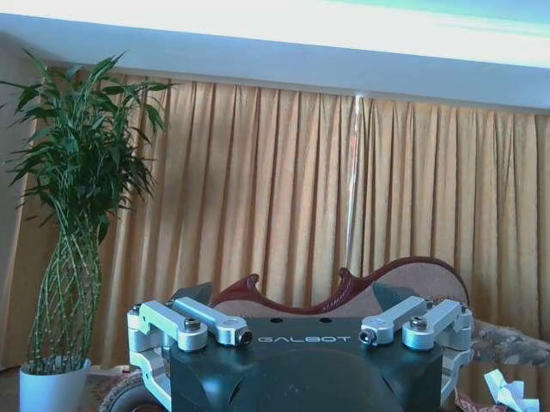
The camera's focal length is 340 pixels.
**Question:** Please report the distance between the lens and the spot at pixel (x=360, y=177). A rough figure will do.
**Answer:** 2.7 m

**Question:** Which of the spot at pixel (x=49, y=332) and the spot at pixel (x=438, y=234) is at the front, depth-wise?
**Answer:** the spot at pixel (x=49, y=332)

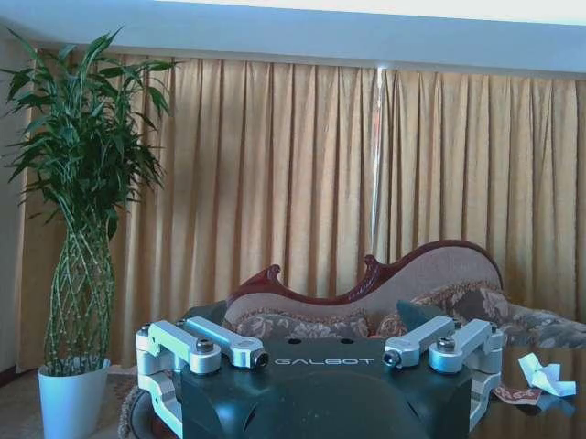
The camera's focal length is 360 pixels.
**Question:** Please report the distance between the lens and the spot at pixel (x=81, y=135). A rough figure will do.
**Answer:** 1.8 m

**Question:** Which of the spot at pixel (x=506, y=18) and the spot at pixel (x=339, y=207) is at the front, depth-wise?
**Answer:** the spot at pixel (x=506, y=18)

